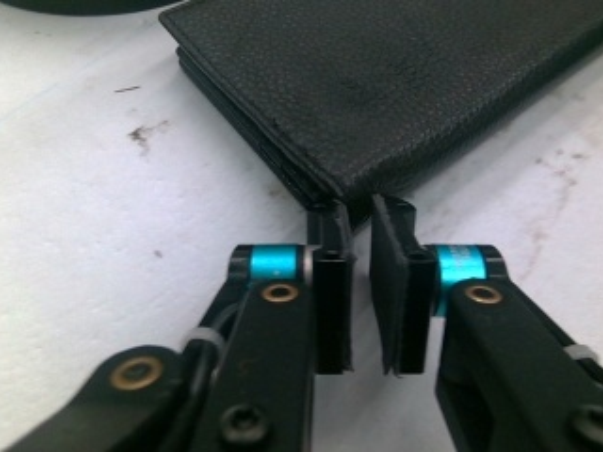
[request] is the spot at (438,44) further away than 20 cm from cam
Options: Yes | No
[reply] No
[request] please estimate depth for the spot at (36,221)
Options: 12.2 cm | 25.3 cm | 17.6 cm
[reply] 12.2 cm
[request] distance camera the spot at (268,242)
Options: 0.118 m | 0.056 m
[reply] 0.118 m
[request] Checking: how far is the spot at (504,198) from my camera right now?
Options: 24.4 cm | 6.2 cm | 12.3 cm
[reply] 12.3 cm
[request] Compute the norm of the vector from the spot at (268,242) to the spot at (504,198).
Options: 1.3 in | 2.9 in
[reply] 2.9 in
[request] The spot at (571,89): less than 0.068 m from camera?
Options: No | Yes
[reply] No
